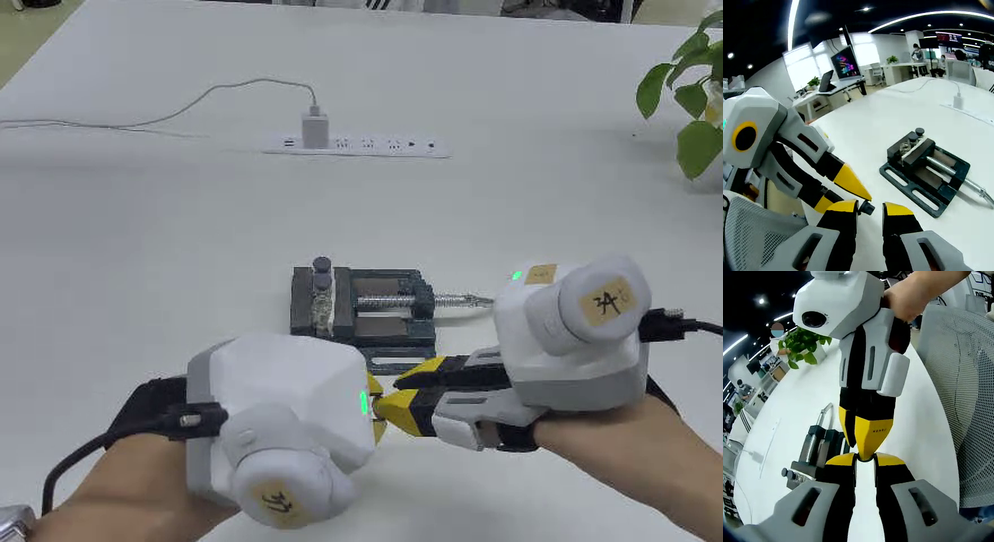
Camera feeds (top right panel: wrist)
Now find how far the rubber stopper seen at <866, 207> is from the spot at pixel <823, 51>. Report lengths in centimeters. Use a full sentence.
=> The direct distance between the spot at pixel <823, 51> and the rubber stopper seen at <866, 207> works out to 462.5 cm.
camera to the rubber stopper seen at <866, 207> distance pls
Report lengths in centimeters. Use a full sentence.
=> In this image, the depth of the rubber stopper seen at <866, 207> is roughly 11.0 cm.
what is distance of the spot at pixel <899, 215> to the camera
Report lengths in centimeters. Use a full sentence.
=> Along the camera's viewing axis, the spot at pixel <899, 215> is 6.9 cm out.
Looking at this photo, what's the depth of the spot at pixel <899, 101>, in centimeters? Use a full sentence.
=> Relative to the camera, the spot at pixel <899, 101> sits at a depth of 52.7 cm.
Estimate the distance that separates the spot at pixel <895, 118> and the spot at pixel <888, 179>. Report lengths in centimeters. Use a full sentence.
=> From the spot at pixel <895, 118> to the spot at pixel <888, 179> it is 24.5 cm.
